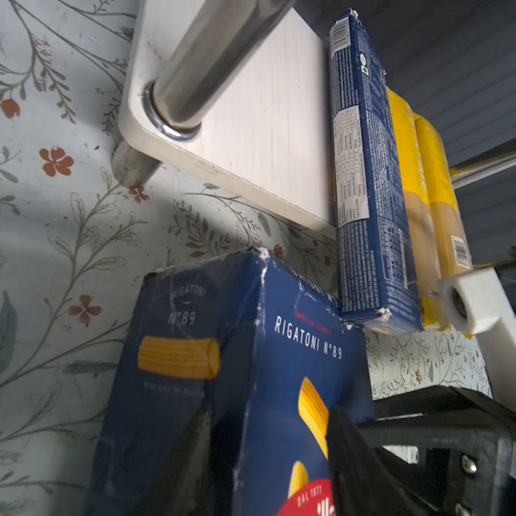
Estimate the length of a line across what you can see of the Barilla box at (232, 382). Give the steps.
Real size ≈ 15.5 cm
Edge pixels: (114, 382), (369, 382)
Size in the image = 369 - 114 = 255 px
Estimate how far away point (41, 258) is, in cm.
14.7
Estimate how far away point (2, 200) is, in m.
0.14
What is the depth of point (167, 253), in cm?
19.5
